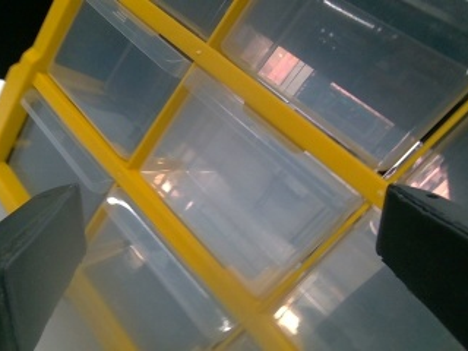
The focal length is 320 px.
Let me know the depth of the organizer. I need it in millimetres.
About 185 mm
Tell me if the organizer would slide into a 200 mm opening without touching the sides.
Yes
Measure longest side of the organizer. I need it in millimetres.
About 112 mm
